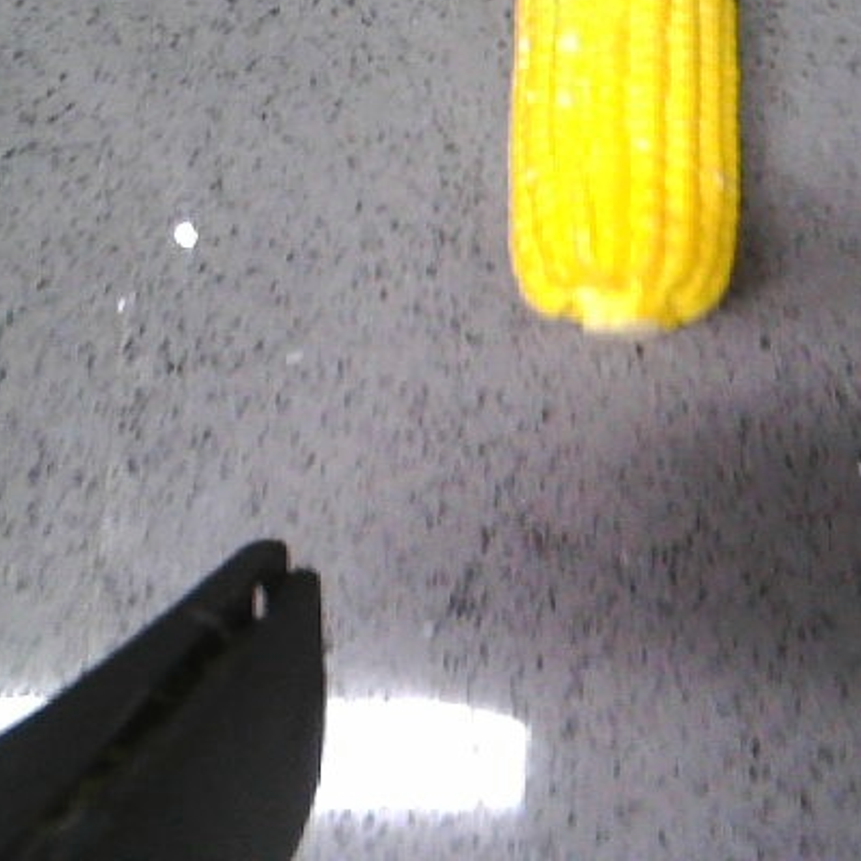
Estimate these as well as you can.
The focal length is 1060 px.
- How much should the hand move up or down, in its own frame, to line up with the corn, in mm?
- Up 42 mm.
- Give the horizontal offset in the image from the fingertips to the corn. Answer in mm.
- Right 3 mm.
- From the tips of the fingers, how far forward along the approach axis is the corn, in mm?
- Approximately 132 mm.
